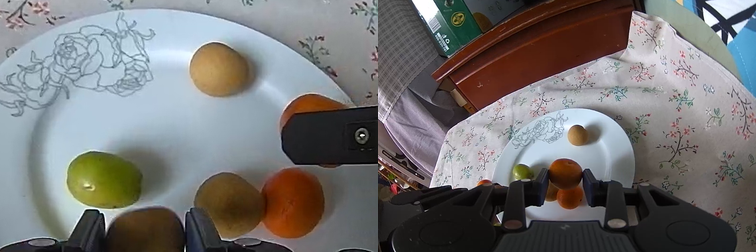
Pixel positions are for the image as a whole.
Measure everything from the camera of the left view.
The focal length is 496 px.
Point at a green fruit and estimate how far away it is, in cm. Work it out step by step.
Location: (103, 178)
Opposite edges: (65, 178), (141, 183)
Apparent size = sqrt((141 - 65)**2 + (183 - 178)**2) = 76 px
Actual size ~ 3.1 cm
Distance = focal length * actual size / apparent size = 496 * 3.1 / 76 = 20.2 cm
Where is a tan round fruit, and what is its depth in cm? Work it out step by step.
Location: (218, 69)
Opposite edges: (193, 54), (245, 89)
Apparent size = sqrt((245 - 193)**2 + (89 - 54)**2) = 63 px
Actual size ~ 3.3 cm
Distance = focal length * actual size / apparent size = 496 * 3.3 / 63 = 26.0 cm
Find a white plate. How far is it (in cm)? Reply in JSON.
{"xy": [9, 148], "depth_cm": 21.4}
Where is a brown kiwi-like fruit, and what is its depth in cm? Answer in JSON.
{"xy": [145, 246], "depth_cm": 13.5}
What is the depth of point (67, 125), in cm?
23.6
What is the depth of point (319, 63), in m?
0.30
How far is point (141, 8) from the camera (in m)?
0.29
